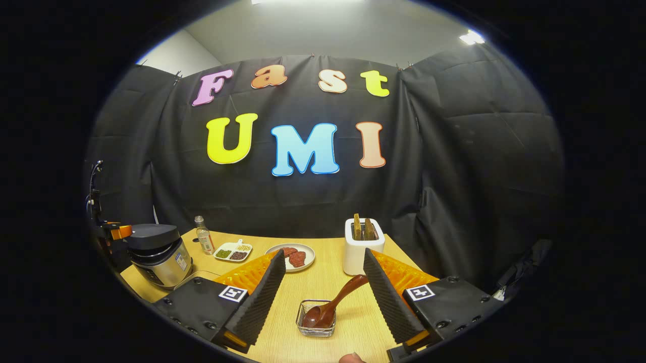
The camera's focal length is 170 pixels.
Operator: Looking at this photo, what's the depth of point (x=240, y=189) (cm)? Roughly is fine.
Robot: Looks like 84 cm.
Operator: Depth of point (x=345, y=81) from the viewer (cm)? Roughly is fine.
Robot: 92 cm or so.
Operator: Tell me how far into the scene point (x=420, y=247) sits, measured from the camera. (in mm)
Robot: It's 805 mm away.
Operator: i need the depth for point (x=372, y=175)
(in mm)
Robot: 950 mm, roughly.
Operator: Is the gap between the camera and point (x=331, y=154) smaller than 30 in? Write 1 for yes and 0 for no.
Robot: 0
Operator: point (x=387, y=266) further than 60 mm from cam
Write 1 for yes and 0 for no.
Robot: 1
